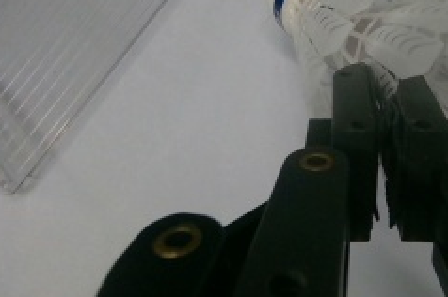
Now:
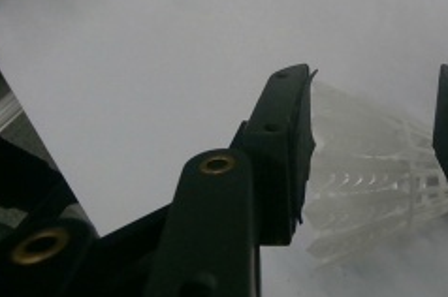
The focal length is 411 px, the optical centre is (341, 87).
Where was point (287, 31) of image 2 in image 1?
out of view
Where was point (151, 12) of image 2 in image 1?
out of view
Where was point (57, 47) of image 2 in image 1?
out of view
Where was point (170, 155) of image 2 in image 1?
out of view
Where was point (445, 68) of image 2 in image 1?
moved
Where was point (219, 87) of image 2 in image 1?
out of view
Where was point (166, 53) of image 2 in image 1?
out of view
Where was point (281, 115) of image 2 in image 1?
on the gripper
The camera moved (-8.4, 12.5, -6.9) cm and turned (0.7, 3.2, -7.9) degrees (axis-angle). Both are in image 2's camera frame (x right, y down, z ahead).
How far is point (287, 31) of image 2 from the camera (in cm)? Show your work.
Match in image 1: out of view, so can't triangulate
Depth ≈ 20.9 cm
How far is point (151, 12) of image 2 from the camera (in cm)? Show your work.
Match in image 1: out of view, so can't triangulate
Depth ≈ 23.9 cm
